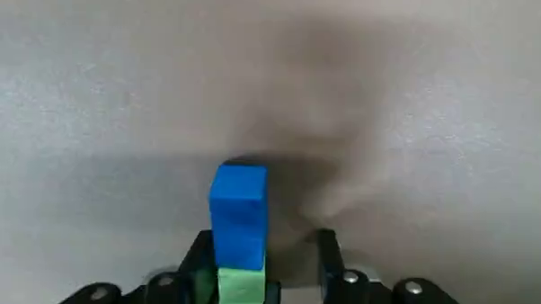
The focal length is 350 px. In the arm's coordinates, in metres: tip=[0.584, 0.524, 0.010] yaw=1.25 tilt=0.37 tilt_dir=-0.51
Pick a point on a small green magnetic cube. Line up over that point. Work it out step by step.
Small green magnetic cube: at (243, 286)
Going straight down, the gripper lands at: (269, 243)
Error right in the image ≈ -0.006 m
Error up in the image ≈ 0.008 m (measured in the arm's xy plane; from this camera angle, the point appears below the landing spot)
Image right, in the arm's axes = (cos(yaw), sin(yaw)) = (cos(1.25), sin(1.25)) = (0.315, 0.949)
Image up, in the arm's axes = (-sin(yaw), cos(yaw)) = (-0.949, 0.315)
Move = error right · image right + error up · image up = -0.006 · (0.315, 0.949) + 0.008 · (-0.949, 0.315) = (-0.009, -0.003) m
Goal = tip + move = (0.584, 0.524) + (-0.009, -0.003) = (0.575, 0.521) m
Length of the move = √((-0.009)² + (-0.003)²) = 0.009 m
Lined up before moving (within 0.02 m)? 0.009 < 0.02, so yes
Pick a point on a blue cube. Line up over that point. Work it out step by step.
Blue cube: at (238, 200)
Going straight down, the gripper lands at: (269, 243)
Error right in the image ≈ -0.006 m
Error up in the image ≈ 0.046 m
Image right, in the arm's axes = (cos(yaw), sin(yaw)) = (cos(1.25), sin(1.25)) = (0.315, 0.949)
Image up, in the arm's axes = (-sin(yaw), cos(yaw)) = (-0.949, 0.315)
Move = error right · image right + error up · image up = -0.006 · (0.315, 0.949) + 0.046 · (-0.949, 0.315) = (-0.046, 0.009) m
Goal = tip + move = (0.584, 0.524) + (-0.046, 0.009) = (0.538, 0.533) m
Length of the move = √((-0.046)² + 0.009²) = 0.047 m
Lined up before moving (within 0.02 m)? 0.047 ≥ 0.02, so no
